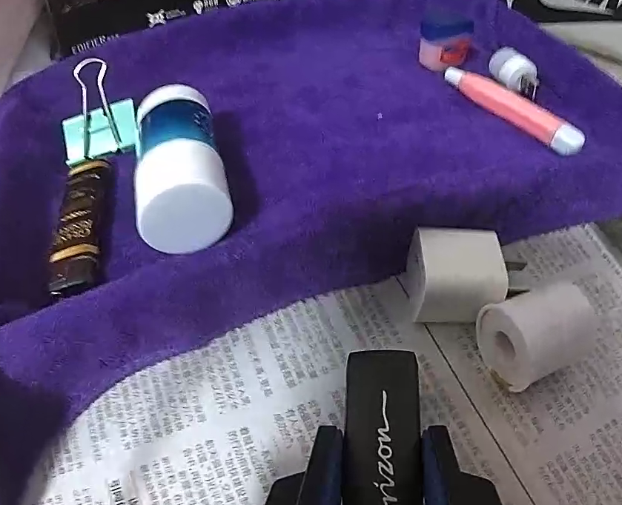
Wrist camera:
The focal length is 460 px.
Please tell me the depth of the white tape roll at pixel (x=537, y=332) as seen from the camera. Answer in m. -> Roughly 0.121 metres from the viewpoint.
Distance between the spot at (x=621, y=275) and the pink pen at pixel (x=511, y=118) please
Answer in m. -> Best guess: 0.105 metres.
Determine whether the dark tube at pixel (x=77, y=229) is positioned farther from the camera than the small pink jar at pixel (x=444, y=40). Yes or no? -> no
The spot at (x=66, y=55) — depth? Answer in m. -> 0.308 metres, roughly.
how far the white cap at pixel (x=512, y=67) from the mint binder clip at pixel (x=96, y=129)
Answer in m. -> Approximately 0.233 metres.
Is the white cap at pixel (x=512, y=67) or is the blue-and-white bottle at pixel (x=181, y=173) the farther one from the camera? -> The white cap, it's more distant.
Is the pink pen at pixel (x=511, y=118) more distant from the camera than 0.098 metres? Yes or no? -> yes
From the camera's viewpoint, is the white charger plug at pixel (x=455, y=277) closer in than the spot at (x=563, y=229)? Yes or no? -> yes
